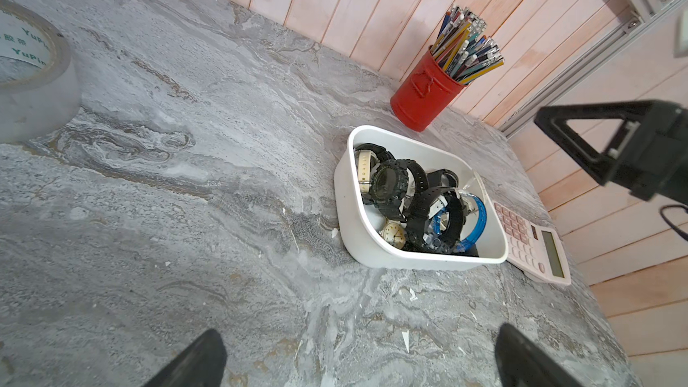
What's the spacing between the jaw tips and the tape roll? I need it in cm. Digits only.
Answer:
27.6
